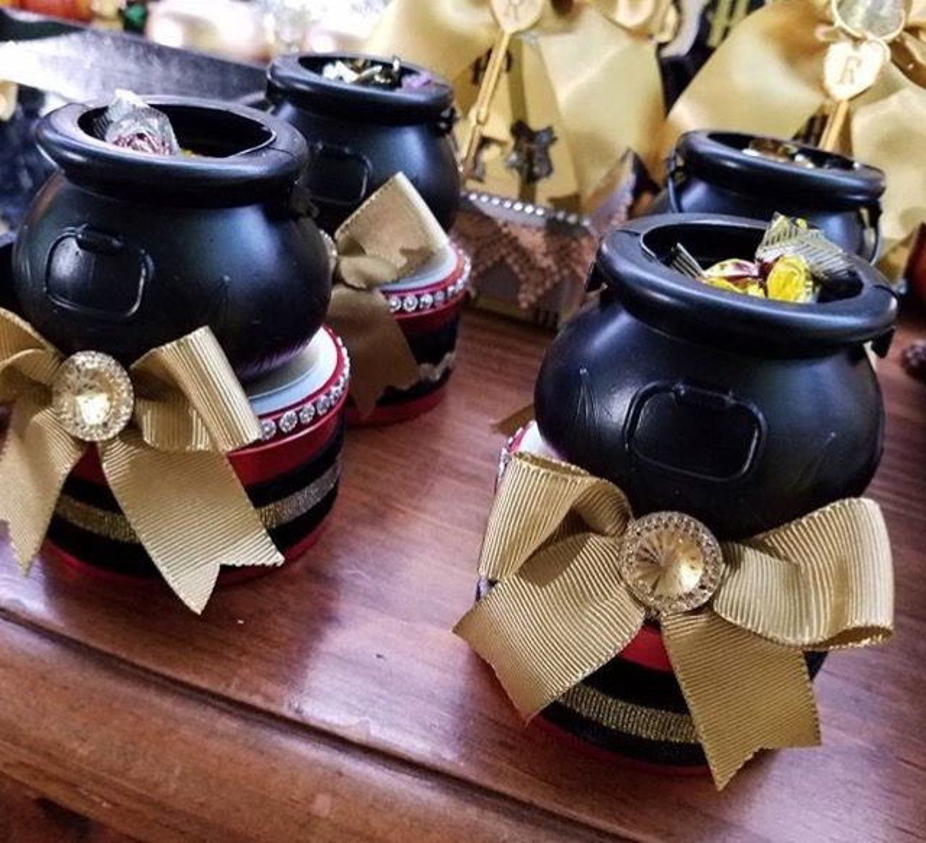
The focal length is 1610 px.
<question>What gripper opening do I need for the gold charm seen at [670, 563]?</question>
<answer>2.2 centimeters</answer>
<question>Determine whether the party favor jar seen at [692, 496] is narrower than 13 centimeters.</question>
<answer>yes</answer>
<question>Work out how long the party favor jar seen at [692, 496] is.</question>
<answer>11.4 centimeters</answer>
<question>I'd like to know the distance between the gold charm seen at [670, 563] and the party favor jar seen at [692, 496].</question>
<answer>1.5 centimeters</answer>
